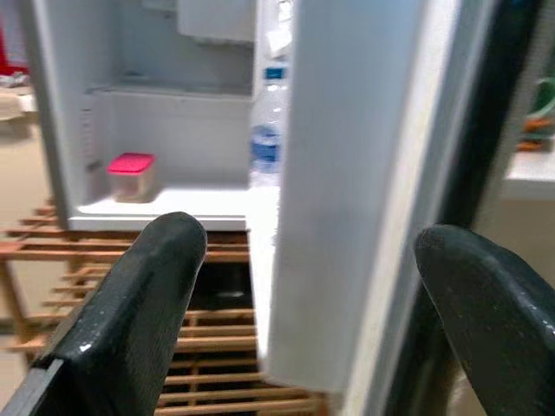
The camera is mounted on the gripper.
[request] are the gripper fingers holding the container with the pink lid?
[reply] No, the container is sitting on the surface inside the fridge.
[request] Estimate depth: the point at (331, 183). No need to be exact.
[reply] 208mm
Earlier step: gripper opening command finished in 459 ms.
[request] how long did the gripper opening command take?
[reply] 459 ms
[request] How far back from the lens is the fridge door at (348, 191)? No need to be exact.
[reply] 208mm
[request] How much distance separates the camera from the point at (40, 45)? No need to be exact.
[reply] 446mm
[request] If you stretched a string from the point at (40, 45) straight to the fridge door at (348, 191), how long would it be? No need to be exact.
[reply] 463mm
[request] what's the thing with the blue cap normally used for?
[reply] holding drinking water
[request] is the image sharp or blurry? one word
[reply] Blurry
